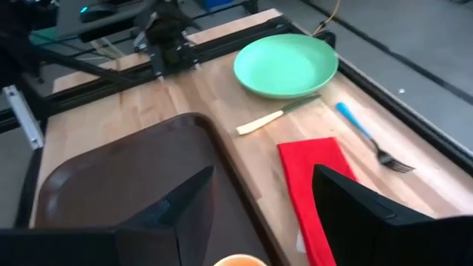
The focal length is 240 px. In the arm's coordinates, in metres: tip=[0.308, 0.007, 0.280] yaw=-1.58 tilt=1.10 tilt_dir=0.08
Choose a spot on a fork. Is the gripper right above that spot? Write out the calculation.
Fork: at (386, 159)
Going straight down, the gripper lands: below the picture
Gap right in the picture ~ 0.196 m
Gap up in the picture ~ 0.191 m
Picture right, in the arm's axes = (cos(yaw), sin(yaw)) = (cos(-1.58), sin(-1.58)) = (-0.009, -1.000)
Picture up, in the arm's axes = (-sin(yaw), cos(yaw)) = (1.000, -0.009)
Move = gap right * picture right + gap up * picture up = 0.196 * (-0.009, -1.000) + 0.191 * (1.000, -0.009) = (0.189, -0.198) m
Target = tip + move = (0.308, 0.007) + (0.189, -0.198) = (0.497, -0.191) m
Distance to move = sqrt(0.189**2 + (-0.198)**2) = 0.274 m
Lined up (within 0.02 m)? 0.274 >= 0.02, so no
